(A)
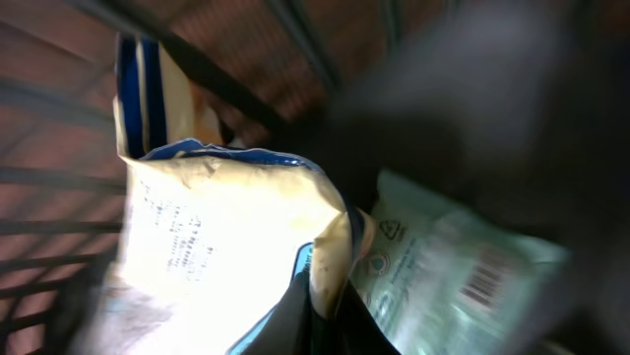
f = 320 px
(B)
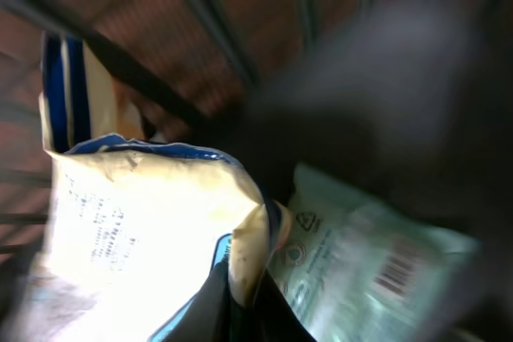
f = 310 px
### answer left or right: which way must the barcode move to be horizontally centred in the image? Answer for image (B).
Left

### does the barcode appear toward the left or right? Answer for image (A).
Right

